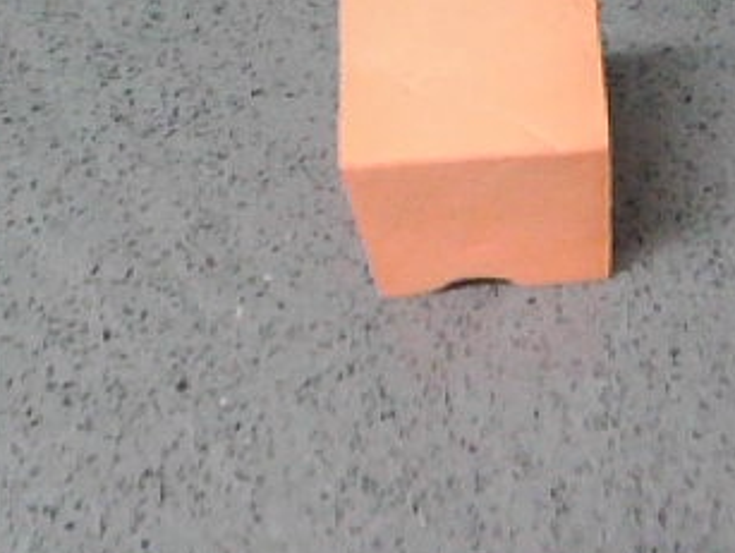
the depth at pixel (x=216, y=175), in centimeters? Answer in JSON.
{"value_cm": 35.0}
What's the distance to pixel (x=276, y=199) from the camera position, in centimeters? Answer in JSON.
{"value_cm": 34.3}
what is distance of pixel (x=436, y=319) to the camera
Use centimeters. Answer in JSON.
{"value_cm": 31.5}
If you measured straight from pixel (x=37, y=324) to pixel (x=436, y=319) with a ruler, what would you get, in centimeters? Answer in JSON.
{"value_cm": 10.9}
